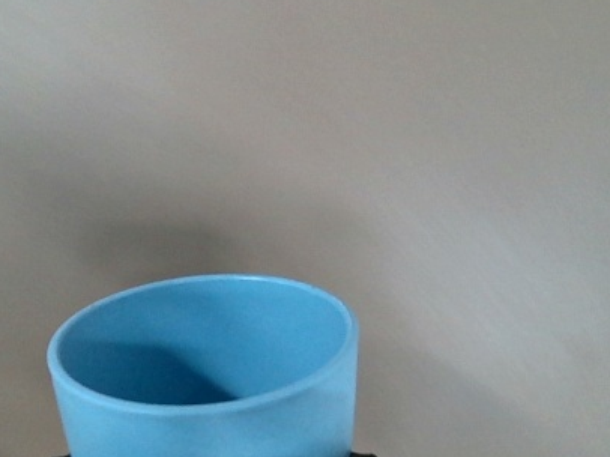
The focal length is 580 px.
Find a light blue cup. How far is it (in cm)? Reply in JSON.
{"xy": [208, 388], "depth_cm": 18.8}
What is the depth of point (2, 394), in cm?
28.0
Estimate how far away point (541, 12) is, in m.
0.237
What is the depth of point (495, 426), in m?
0.246
